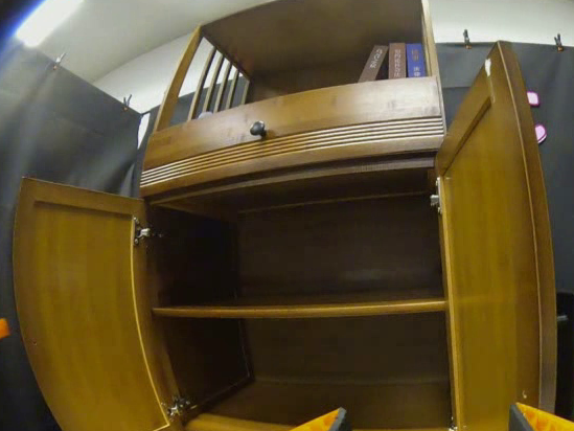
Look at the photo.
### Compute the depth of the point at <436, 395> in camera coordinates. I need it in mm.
Somewhere near 589 mm.

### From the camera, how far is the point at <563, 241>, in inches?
Around 29 in.

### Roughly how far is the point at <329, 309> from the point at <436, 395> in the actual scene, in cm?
Around 41 cm.

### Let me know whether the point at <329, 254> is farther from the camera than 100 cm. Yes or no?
no

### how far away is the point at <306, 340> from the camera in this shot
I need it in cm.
Around 84 cm.

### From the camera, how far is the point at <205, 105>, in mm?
Maybe 920 mm.

